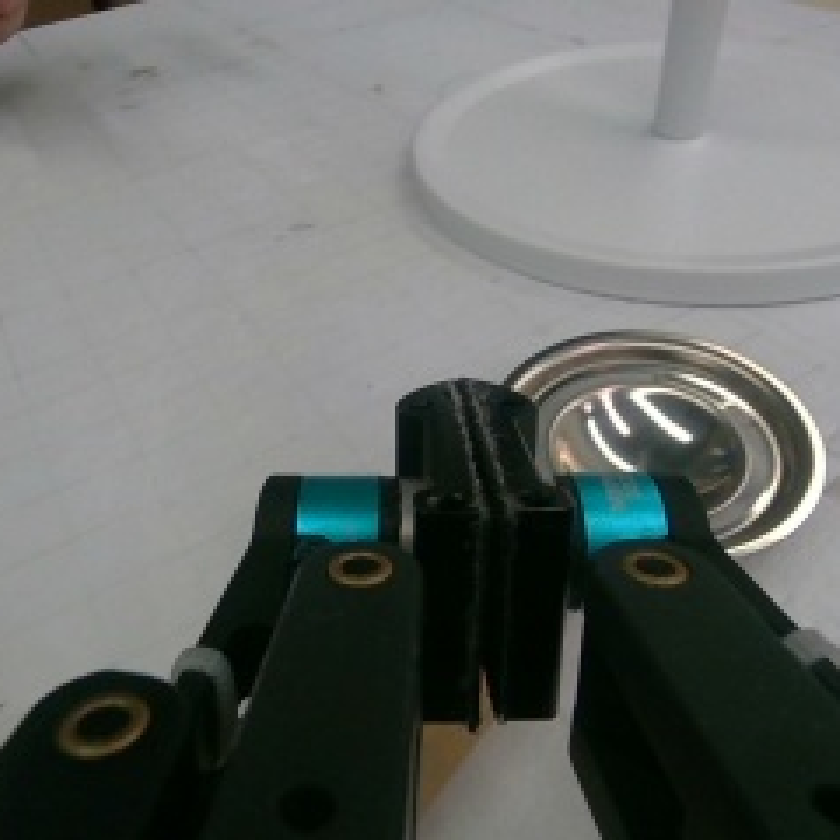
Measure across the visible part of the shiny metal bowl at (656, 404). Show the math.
Real size ~ 7.3 cm
Edge pixels: (525, 363), (821, 491)
Size in the image = sqrt((821 - 525)**2 + (491 - 363)**2) = 322 px
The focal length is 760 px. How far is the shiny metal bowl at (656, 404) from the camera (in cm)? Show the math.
Depth = focal length * real size / size in the image = 760 * 7.3 / 322 = 17.2 cm
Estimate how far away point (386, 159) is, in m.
0.326
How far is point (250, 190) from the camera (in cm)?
31.6
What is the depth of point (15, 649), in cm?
16.2
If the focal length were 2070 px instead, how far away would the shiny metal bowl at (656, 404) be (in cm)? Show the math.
Depth = focal length * real size / size in the image = 2070 * 7.3 / 322 = 46.9 cm
